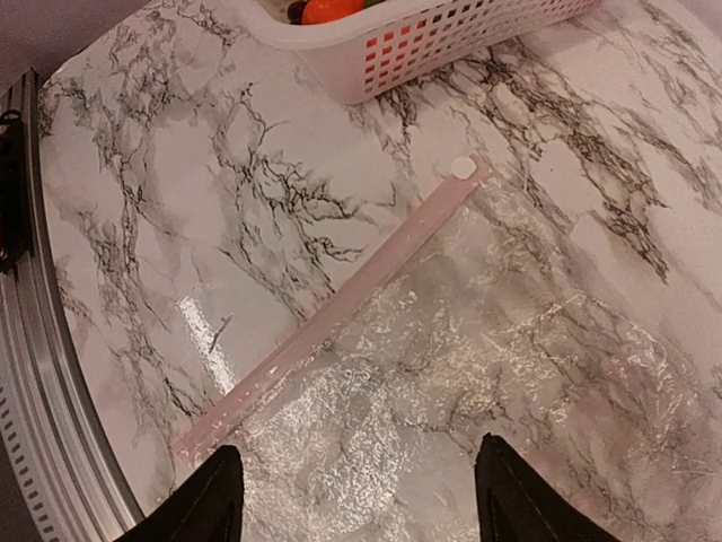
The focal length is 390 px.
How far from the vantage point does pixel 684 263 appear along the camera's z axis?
20.1 cm

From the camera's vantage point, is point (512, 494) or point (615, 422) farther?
point (615, 422)

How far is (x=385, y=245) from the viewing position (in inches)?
9.14

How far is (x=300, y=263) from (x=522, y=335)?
0.457 ft

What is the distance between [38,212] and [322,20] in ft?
1.01

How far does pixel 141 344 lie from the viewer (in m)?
0.24

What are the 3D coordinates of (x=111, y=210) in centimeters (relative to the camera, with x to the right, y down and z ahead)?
(-19.4, -4.6, 27.1)

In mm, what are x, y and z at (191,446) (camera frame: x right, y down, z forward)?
(-101, 113, 214)

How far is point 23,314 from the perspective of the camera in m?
0.26

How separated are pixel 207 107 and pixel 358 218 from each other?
0.535 ft

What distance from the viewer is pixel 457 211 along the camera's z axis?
23.2cm

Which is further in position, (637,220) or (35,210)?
(35,210)

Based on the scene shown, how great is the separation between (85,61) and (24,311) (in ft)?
0.97

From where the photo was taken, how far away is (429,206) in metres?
0.23

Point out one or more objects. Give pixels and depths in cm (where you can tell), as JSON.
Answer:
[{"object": "white slider", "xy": [461, 169], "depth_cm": 23.9}, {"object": "clear zip-top bag", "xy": [484, 361]}]

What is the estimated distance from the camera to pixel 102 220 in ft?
0.88

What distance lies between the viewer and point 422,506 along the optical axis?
0.19m

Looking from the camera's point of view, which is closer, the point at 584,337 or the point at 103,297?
the point at 584,337
